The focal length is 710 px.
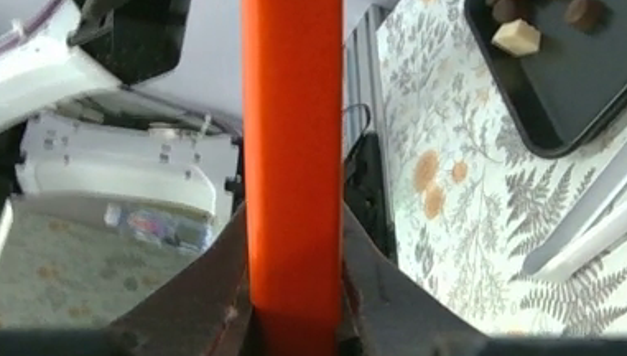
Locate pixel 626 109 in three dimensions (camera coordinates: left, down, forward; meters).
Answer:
(-0.200, -0.044, 0.455)

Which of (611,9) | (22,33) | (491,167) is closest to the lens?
(611,9)

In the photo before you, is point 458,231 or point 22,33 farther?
point 458,231

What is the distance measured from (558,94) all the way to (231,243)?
459mm

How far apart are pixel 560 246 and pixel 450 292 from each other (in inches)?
5.01

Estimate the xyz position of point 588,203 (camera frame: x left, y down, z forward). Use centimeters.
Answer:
(-17.4, 1.5, 45.6)

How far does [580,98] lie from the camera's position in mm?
498

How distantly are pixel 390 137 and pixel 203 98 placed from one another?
0.369 metres

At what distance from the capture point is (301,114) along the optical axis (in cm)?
7.6

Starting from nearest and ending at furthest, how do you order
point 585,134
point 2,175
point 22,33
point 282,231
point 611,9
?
point 282,231
point 585,134
point 611,9
point 22,33
point 2,175

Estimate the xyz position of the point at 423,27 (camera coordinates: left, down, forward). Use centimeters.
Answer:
(-11.6, -16.0, 74.5)

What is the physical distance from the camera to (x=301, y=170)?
78 mm

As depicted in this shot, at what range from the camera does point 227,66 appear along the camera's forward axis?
967 mm

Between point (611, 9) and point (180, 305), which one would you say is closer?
point (180, 305)

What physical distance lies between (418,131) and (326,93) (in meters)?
0.624

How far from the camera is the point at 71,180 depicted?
64.6 cm

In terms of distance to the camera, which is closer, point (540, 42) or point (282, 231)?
point (282, 231)

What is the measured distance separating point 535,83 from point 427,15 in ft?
0.749

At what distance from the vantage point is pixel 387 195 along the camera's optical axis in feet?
2.343

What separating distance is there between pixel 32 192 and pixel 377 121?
362mm

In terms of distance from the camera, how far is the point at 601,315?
43.0 cm

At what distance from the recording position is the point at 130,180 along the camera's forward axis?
0.651 meters

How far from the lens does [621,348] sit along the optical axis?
35mm
